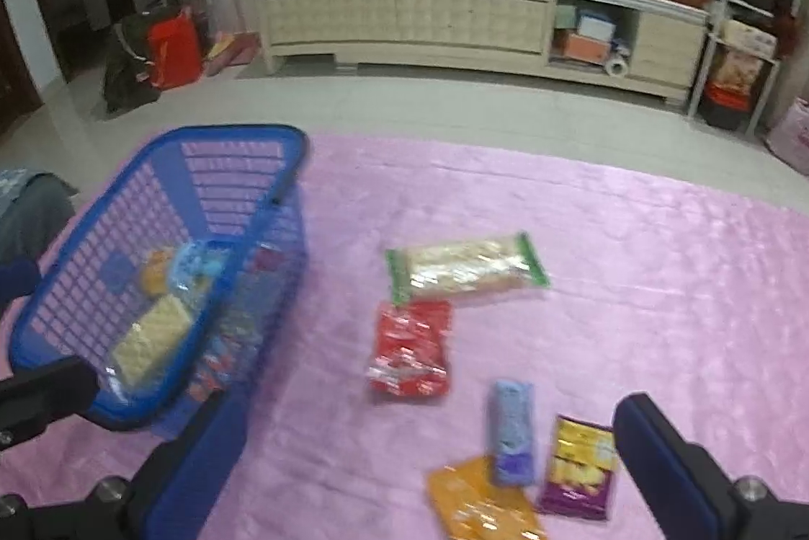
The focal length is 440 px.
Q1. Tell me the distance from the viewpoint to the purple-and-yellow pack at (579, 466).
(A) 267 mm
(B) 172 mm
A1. (A)

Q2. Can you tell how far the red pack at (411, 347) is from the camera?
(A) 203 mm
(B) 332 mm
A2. (B)

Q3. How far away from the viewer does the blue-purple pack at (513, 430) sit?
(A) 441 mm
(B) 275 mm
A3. (B)

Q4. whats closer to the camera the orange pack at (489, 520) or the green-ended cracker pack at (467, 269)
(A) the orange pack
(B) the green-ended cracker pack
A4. (A)

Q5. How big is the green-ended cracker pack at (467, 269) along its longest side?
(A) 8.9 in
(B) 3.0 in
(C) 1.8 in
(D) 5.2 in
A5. (D)

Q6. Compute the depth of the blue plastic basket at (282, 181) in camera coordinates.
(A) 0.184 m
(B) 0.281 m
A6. (B)

